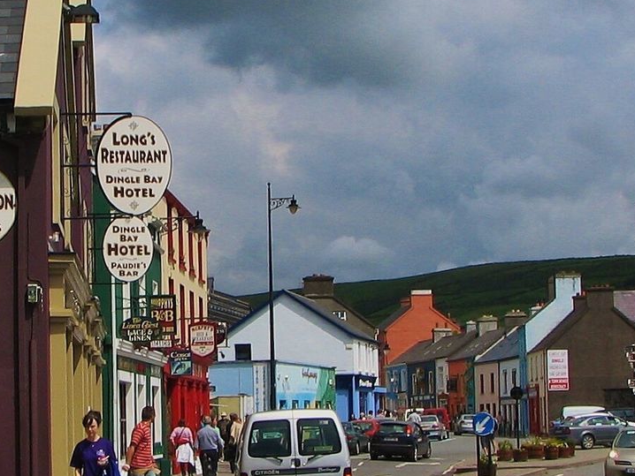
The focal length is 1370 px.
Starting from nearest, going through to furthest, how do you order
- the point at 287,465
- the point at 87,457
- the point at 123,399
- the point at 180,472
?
the point at 87,457 → the point at 287,465 → the point at 123,399 → the point at 180,472

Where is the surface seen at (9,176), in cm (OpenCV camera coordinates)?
(-350, -70, 1534)

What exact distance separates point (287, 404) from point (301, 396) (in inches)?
135

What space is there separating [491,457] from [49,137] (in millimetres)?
22627

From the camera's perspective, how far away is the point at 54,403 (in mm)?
15840

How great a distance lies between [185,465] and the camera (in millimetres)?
34294

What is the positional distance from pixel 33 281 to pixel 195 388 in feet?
119

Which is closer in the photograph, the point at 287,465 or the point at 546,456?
the point at 287,465

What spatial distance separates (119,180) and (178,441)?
1659 cm

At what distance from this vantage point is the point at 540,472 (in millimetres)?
38535

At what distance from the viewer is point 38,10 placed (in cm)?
1627

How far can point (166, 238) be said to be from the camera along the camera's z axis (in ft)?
152

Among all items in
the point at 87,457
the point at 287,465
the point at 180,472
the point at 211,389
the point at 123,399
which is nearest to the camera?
the point at 87,457

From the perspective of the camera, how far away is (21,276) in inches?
600

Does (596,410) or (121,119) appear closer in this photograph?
(121,119)

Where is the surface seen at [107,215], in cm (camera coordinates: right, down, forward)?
(-292, -31, 1888)

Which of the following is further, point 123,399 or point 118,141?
point 123,399

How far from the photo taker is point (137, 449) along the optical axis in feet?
70.9

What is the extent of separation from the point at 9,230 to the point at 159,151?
3.30 metres

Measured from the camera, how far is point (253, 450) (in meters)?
21.0

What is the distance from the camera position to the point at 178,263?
49275 millimetres

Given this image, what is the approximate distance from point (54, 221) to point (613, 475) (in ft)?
61.6

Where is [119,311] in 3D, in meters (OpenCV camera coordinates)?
(-4.70, 1.75, 32.34)
